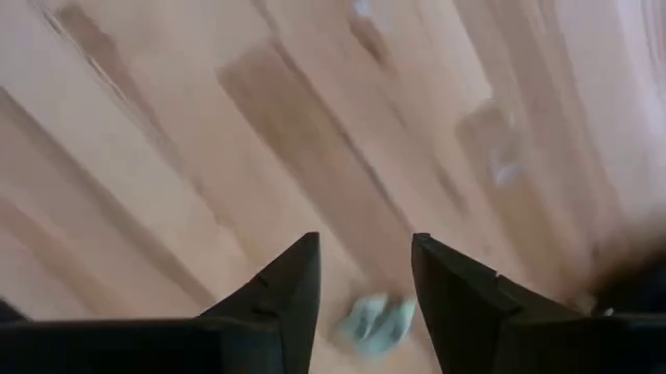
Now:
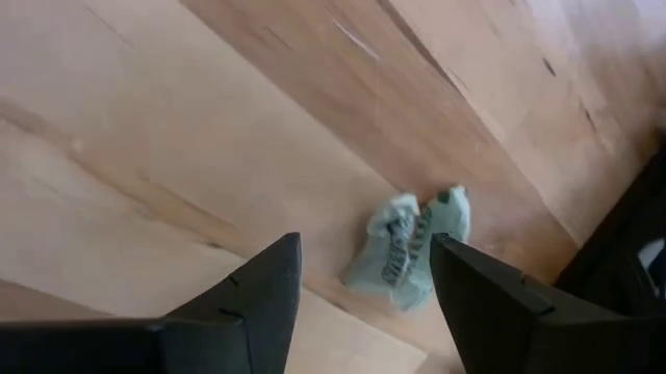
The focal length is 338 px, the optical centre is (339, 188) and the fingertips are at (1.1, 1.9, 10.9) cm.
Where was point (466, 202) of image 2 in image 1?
[409, 311]
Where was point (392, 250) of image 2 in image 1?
[362, 320]
